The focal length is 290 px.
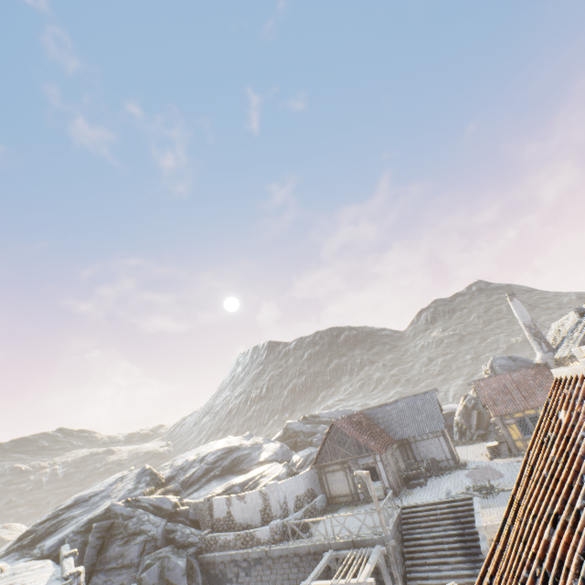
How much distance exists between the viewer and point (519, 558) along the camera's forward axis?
14.7 ft

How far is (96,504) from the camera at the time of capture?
85.8 ft

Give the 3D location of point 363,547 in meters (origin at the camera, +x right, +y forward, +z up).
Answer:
(3.88, 16.00, -13.93)

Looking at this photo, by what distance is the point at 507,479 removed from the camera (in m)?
18.4

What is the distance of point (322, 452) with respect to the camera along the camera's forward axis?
23.9 meters

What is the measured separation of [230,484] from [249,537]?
29.5 feet

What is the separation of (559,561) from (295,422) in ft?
142

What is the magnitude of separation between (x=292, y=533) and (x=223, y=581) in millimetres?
5458

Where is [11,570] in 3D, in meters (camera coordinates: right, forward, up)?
(-18.30, 19.05, -18.12)

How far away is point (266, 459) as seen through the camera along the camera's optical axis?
33.5 meters

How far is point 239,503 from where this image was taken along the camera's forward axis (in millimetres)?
21484

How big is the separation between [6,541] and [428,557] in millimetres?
83688

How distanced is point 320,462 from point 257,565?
7724 millimetres

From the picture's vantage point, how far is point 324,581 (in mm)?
13492

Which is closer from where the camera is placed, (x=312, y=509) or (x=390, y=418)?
(x=312, y=509)

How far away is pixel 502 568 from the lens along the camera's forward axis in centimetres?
476

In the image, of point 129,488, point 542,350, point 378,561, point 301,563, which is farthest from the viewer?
point 129,488

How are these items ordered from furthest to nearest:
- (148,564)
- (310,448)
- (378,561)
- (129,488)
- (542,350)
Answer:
(310,448) > (129,488) > (542,350) > (148,564) > (378,561)

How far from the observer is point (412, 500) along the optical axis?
19.5 meters

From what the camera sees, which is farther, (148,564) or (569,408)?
(148,564)

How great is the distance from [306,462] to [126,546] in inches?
737

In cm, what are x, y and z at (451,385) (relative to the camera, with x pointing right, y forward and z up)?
(3822, 7050, -2236)

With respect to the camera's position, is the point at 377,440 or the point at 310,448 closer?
the point at 377,440
